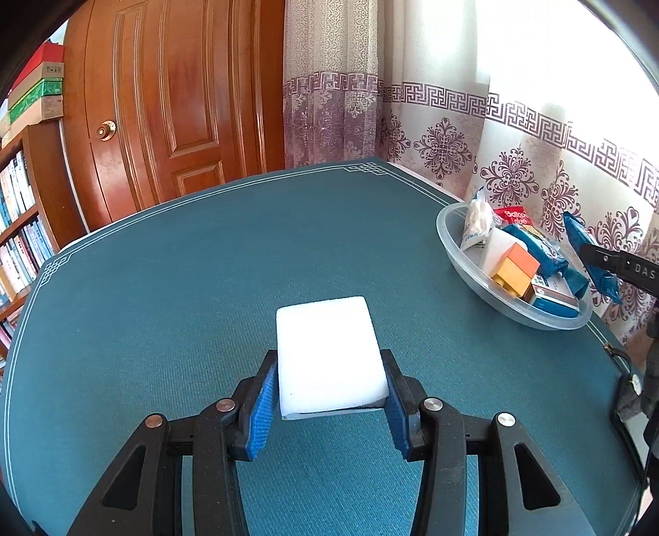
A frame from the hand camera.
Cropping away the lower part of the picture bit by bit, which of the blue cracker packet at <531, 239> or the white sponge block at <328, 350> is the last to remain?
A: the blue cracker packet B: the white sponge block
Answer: A
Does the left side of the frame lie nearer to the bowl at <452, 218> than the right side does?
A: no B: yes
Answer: A
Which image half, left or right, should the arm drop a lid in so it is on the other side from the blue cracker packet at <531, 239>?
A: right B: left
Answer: B
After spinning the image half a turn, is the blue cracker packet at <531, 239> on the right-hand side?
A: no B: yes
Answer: A
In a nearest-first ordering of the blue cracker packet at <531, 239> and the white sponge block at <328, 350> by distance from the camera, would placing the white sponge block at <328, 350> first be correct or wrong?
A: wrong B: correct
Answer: B
